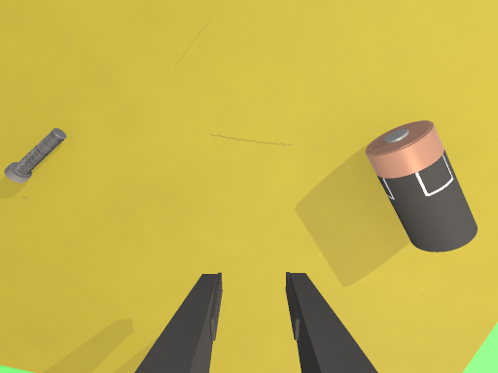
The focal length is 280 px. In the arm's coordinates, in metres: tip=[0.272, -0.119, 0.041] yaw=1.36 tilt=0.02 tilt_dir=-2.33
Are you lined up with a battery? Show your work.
Battery: at (422, 186)
Going straight down, the gripper lands at: (254, 236)
Offset right in the image ≈ 0.063 m
Offset up in the image ≈ 0.034 m
Image right, in the arm's axes = (cos(yaw), sin(yaw)) = (cos(1.36), sin(1.36)) = (0.209, 0.978)
Image up, in the arm's axes = (-sin(yaw), cos(yaw)) = (-0.978, 0.209)
Move = offset right × image right + offset up × image up = 0.063 × (0.209, 0.978) + 0.034 × (-0.978, 0.209) = (-0.020, 0.069) m
New position = tip + move = (0.272, -0.119) + (-0.020, 0.069) = (0.252, -0.050) m
Distance to move = √((-0.020)² + 0.069²) = 0.072 m
Lined up (within 0.02 m)? 0.072 ≥ 0.02, so no
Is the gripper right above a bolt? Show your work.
Bolt: at (34, 156)
Going straight down, the gripper lands at: (254, 236)
Offset right in the image ≈ -0.097 m
Offset up in the image ≈ 0.044 m
Image right, in the arm's axes = (cos(yaw), sin(yaw)) = (cos(1.36), sin(1.36)) = (0.209, 0.978)
Image up, in the arm's axes = (-sin(yaw), cos(yaw)) = (-0.978, 0.209)
Move = offset right × image right + offset up × image up = -0.097 × (0.209, 0.978) + 0.044 × (-0.978, 0.209) = (-0.063, -0.086) m
New position = tip + move = (0.272, -0.119) + (-0.063, -0.086) = (0.209, -0.205) m
Distance to move = √((-0.063)² + (-0.086)²) = 0.107 m
Lined up (within 0.02 m)? 0.107 ≥ 0.02, so no
